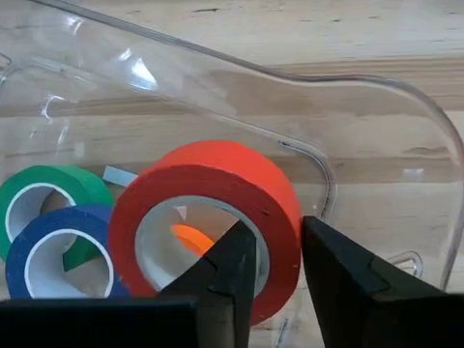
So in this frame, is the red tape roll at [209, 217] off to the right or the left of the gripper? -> left
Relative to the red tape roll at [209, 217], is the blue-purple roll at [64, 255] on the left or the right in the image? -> left
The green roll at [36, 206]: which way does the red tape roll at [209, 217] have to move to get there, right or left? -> left
